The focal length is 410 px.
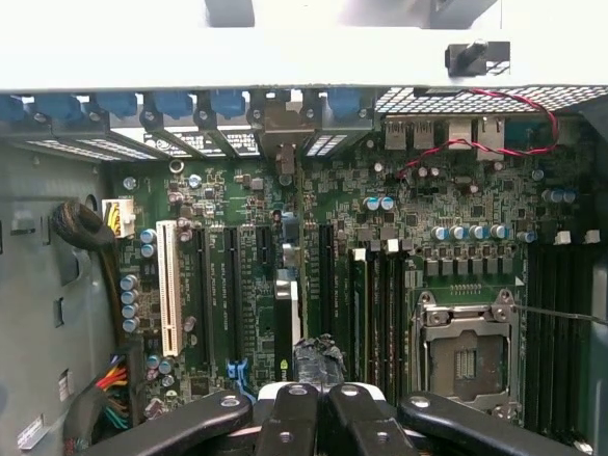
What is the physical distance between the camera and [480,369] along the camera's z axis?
0.282 metres

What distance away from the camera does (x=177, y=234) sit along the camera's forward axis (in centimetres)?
26.1

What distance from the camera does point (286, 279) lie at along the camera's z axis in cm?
21.2

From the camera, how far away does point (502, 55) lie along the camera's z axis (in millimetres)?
121

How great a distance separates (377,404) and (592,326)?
260mm

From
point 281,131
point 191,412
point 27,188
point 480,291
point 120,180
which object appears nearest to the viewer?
point 191,412

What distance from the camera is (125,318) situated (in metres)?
0.263

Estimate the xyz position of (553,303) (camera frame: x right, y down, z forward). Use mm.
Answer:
(173, 53, 283)

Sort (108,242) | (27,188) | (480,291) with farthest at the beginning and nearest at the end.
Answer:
1. (480,291)
2. (108,242)
3. (27,188)

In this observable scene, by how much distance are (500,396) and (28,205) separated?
30.9 cm

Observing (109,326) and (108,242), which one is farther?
(109,326)

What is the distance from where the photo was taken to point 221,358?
10.68 inches

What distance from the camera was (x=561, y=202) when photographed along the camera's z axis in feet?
0.917

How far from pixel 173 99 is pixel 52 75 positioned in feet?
0.126

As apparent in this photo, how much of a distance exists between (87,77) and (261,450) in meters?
0.107

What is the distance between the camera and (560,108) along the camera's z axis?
0.234 m

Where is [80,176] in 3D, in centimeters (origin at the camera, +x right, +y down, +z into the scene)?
(-12.8, -3.0, 23.1)

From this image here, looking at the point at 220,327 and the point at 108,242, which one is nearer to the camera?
the point at 108,242

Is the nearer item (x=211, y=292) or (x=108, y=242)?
(x=108, y=242)

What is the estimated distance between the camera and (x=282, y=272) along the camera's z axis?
0.226 metres

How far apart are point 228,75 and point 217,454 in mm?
98

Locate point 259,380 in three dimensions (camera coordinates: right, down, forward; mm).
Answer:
(-30, 103, 274)

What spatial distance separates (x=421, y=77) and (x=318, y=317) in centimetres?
18.7
